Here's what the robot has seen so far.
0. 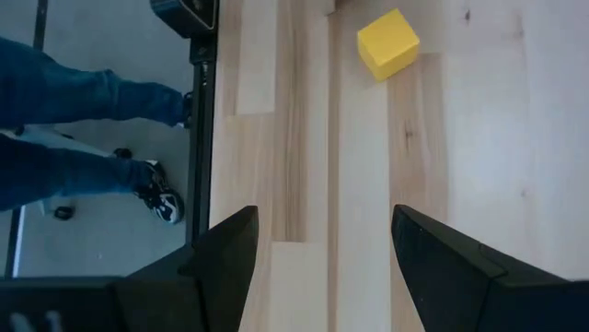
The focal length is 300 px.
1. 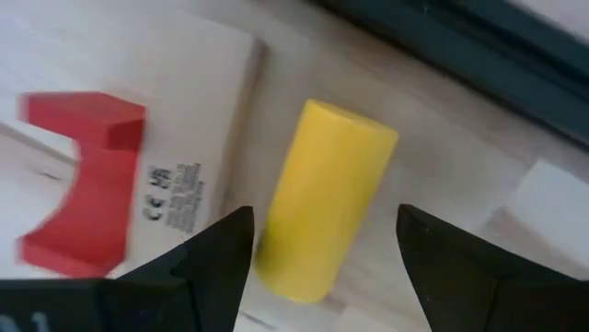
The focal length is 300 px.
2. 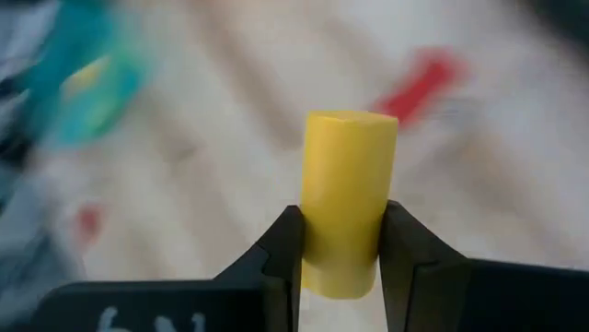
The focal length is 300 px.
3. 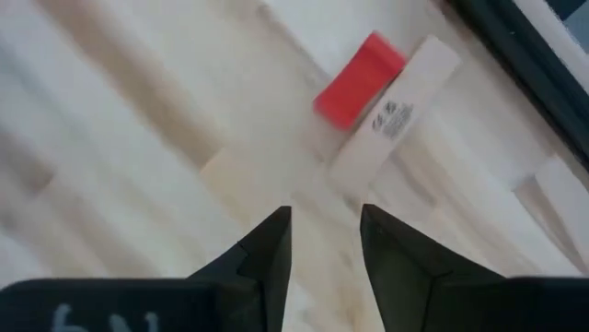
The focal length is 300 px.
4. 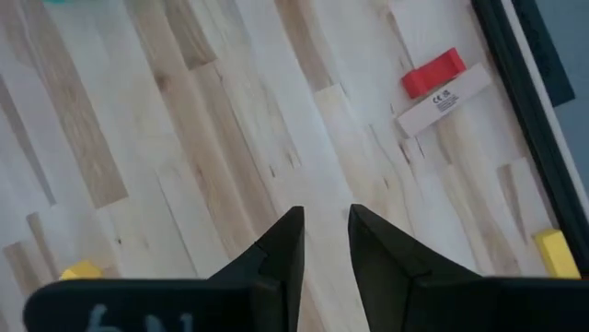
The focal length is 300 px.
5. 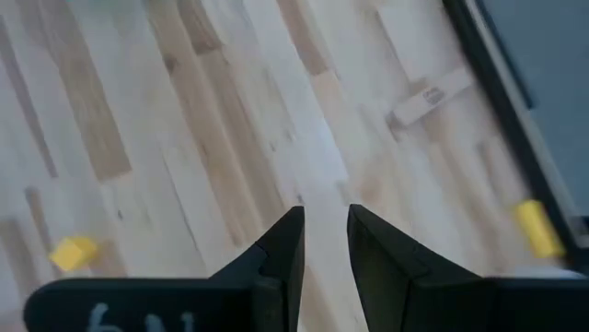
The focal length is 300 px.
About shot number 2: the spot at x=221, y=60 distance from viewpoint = 33.3 cm
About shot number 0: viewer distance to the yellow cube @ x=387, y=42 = 19.2 cm
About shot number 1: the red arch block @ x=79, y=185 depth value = 11.1 cm
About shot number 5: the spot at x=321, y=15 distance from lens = 43.0 cm
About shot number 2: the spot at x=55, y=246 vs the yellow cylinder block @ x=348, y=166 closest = the yellow cylinder block @ x=348, y=166
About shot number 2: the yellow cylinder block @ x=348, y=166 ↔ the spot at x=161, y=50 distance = 37.7 cm
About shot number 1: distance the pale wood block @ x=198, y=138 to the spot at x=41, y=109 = 4.5 cm
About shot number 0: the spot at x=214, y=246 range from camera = 7.3 cm
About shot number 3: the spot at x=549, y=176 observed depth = 22.0 cm
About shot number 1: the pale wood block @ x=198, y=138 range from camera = 10.0 cm
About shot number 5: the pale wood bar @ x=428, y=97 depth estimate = 42.4 cm
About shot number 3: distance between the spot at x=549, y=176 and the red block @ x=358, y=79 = 16.0 cm
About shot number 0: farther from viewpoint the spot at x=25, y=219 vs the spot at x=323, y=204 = the spot at x=25, y=219
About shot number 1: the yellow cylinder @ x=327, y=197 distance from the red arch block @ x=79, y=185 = 9.4 cm
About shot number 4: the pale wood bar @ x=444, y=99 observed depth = 36.2 cm
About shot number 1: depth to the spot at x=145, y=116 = 10.0 cm
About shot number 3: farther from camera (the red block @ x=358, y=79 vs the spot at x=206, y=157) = the spot at x=206, y=157
